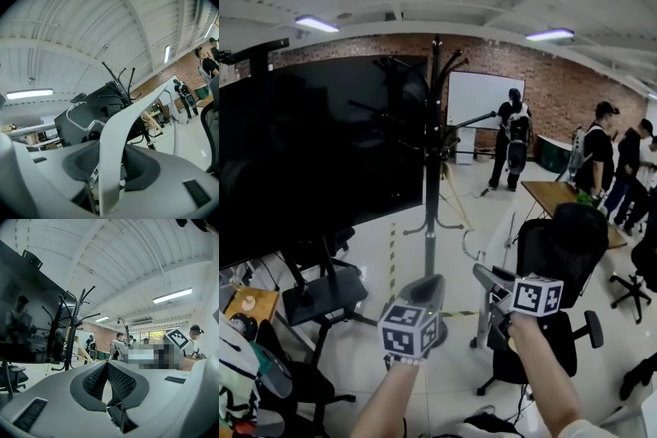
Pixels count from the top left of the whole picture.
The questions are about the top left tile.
Is it more than 3 ft from the camera to pixel <87, 127>? Yes or no? no
Distance from camera: which is greater, pixel <62, 90> or pixel <120, 150>? pixel <62, 90>
Depth reading at pixel <68, 82>? Measure in feet. Number only. 6.0
Tell me how far into the scene pixel <62, 59> sits, measured from the camera. Measure in feet. Number only. 3.5
Say the depth of pixel <153, 59>. Measure in feet. Number only. 6.8
Can you tell how far pixel <59, 71> is from the camera? Measure in feet. Number only. 4.3
How much is the distance from pixel <68, 82> to pixel <87, 127>? Measure in feet. Number only. 6.1
If you stretched a string from pixel <62, 90> straight to pixel <59, 71>, how long would it be? Measure in feet. Number only. 2.7
